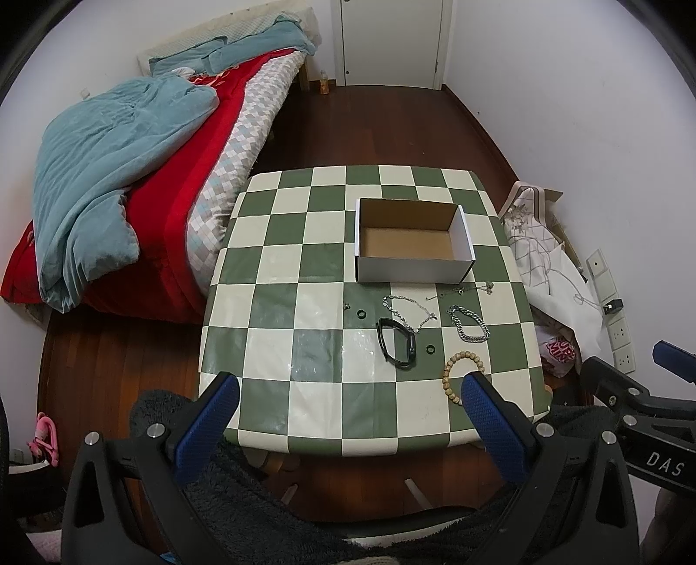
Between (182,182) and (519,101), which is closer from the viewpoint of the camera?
(182,182)

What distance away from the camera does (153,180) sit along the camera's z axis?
0.524 metres

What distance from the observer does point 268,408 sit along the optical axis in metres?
0.349

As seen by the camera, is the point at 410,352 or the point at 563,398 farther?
the point at 563,398

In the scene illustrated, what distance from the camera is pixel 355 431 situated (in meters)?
0.334

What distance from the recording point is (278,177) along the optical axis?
22.36 inches

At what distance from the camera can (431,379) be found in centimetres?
36.3

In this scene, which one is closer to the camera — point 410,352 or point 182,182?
point 410,352

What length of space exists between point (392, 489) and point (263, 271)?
708 millimetres

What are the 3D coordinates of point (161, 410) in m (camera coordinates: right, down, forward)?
(-0.287, 0.177, 0.303)

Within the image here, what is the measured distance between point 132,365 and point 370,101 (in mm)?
2238

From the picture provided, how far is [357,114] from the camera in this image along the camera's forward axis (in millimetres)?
1539

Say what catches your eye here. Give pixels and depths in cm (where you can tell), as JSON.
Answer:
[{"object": "closed door", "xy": [391, 39]}, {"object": "thick silver chain bracelet", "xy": [469, 323]}, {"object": "black wristband", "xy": [397, 343], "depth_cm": 39.0}, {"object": "thin silver chain", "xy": [409, 311]}, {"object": "wooden bead bracelet", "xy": [452, 374]}, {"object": "green-and-white checkered table", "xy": [278, 330], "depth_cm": 40.4}]

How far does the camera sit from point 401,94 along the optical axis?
173.6cm

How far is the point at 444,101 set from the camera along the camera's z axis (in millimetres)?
1702

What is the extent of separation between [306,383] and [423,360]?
175mm

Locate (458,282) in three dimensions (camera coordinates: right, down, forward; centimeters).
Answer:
(18.3, -2.1, 42.7)

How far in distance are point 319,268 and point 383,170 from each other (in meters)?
0.299
